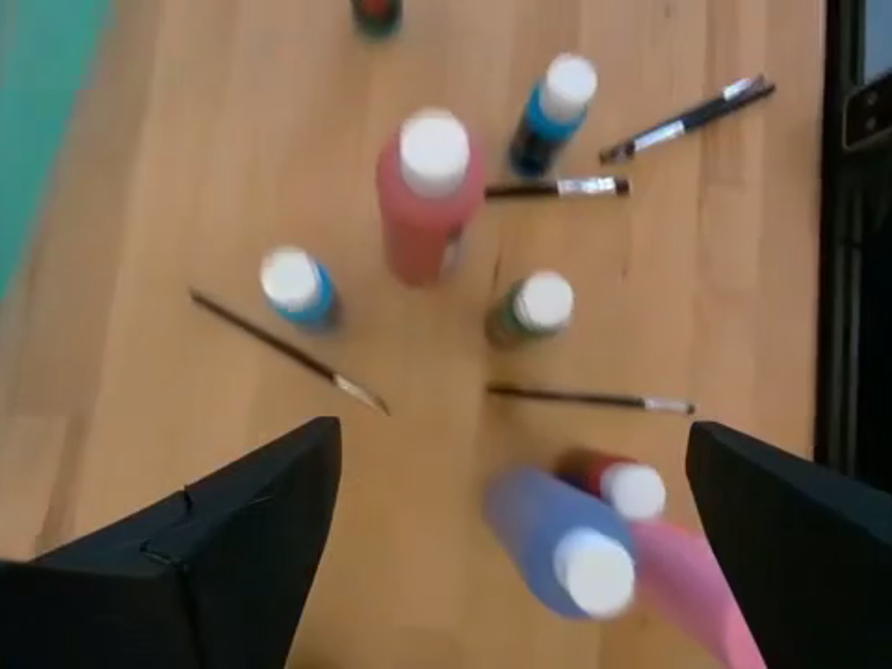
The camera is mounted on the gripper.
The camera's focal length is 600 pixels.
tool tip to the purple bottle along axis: 10.8 cm
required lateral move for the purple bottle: right
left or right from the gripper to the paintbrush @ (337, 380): left
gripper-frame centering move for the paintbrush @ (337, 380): left: 8.7 cm, down: 9.8 cm
